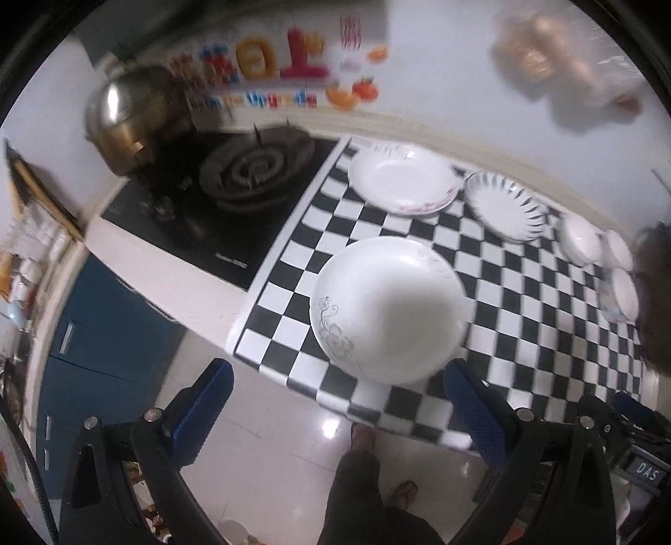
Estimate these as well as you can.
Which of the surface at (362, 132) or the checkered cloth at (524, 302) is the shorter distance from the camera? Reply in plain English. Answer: Of the surface at (362, 132) and the checkered cloth at (524, 302), nearest the camera position is the checkered cloth at (524, 302).
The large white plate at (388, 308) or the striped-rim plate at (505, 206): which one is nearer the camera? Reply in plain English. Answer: Measured from the camera, the closer of the large white plate at (388, 308) and the striped-rim plate at (505, 206) is the large white plate.
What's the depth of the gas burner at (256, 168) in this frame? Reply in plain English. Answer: Along the camera's viewing axis, the gas burner at (256, 168) is 0.464 m out.
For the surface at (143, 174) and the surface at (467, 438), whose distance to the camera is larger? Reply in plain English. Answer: Checking the surface at (143, 174) against the surface at (467, 438), the farther from the camera turns out to be the surface at (143, 174).
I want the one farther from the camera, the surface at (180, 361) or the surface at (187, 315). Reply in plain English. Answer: Ranking the surface at (180, 361) and the surface at (187, 315) by depth, the farther comes out as the surface at (180, 361).
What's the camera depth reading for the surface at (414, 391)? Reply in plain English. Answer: The camera is separated from the surface at (414, 391) by 0.289 m.
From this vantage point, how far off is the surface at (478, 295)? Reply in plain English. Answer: The distance from the camera to the surface at (478, 295) is 0.339 m.
